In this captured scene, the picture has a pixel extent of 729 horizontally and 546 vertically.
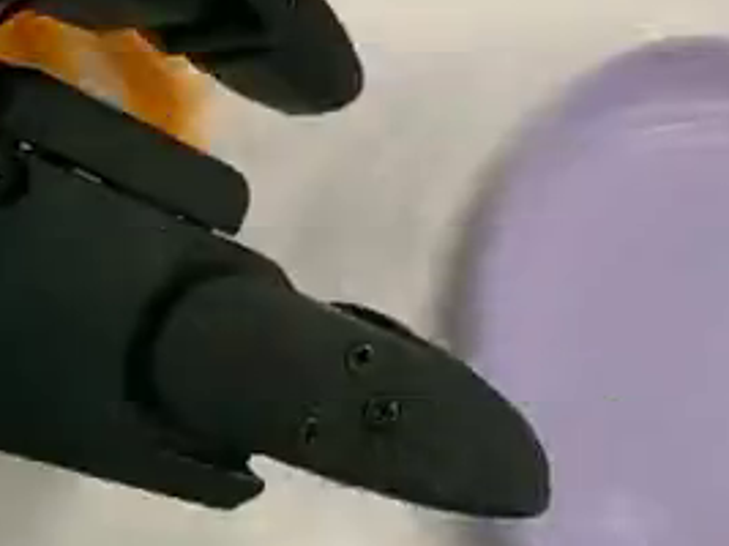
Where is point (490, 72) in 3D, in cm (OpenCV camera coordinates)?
(3.7, -6.0, 31.6)

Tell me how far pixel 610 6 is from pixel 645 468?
153 millimetres

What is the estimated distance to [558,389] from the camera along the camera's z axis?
0.926ft

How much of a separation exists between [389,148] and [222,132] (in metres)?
0.047

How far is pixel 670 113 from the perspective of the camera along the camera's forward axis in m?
0.331

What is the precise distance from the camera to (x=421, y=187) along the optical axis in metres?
0.292

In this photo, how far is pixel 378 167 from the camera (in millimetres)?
288

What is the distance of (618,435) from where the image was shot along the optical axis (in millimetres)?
285

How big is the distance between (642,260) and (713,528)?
2.95 inches

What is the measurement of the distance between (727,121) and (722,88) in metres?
0.011

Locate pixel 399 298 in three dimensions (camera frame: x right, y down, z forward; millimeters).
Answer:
(9, 6, 278)

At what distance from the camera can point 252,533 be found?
0.800ft

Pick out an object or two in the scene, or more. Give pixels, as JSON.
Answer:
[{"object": "bread", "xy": [61, 64]}]

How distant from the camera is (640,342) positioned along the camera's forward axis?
29.8cm

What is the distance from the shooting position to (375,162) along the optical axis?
28.8cm
